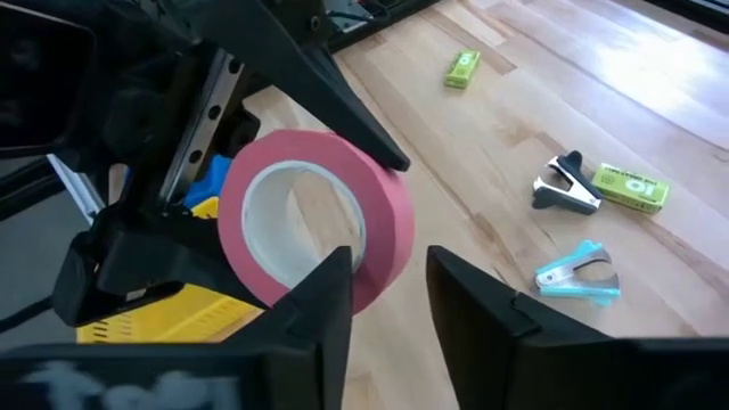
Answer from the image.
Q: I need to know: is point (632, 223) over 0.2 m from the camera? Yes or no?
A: Yes.
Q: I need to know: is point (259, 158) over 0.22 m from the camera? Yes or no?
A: No.
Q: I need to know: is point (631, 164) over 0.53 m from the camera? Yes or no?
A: No.
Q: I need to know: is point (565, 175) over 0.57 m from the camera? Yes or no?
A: No.
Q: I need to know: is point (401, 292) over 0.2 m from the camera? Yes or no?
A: Yes.
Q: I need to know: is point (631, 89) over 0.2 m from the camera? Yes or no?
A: Yes.
